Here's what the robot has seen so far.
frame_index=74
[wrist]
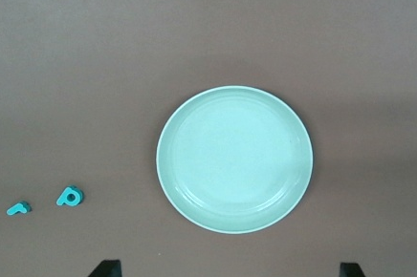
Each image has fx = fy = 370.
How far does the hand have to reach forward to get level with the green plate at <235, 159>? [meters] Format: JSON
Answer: {"answer_m": 0.334}
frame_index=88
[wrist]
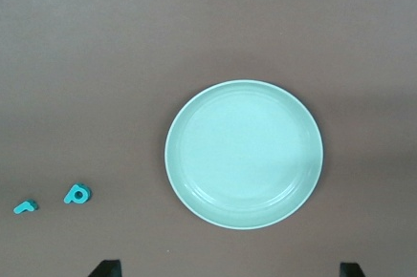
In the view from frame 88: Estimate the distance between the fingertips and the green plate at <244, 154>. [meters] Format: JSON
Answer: {"answer_m": 0.329}
